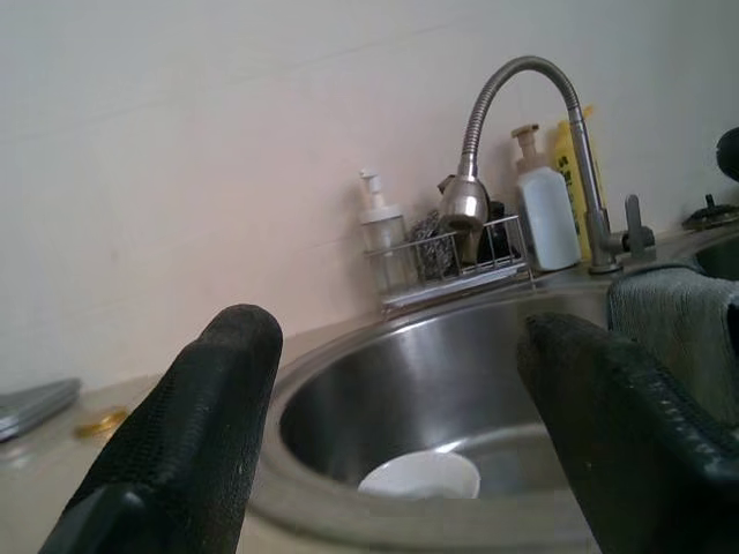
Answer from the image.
camera-to-white bowl at pixel (418,473) minus camera-to-point (679,350)?
A. 22 cm
B. 9 cm
C. 34 cm
D. 14 cm
Answer:
B
Depth to point (594,272), please.
A. 57 cm
B. 120 cm
C. 82 cm
Answer:
A
From the camera's point of view, which is nearer: point (581,271) or point (673,344)?
A. point (581,271)
B. point (673,344)
Answer:
B
Is point (470,263) more in the foreground than point (468,477)?
A. No
B. Yes
Answer:
A
How far from the camera would you say point (185,382) is?
A. 4 cm
B. 7 cm
Answer:
B
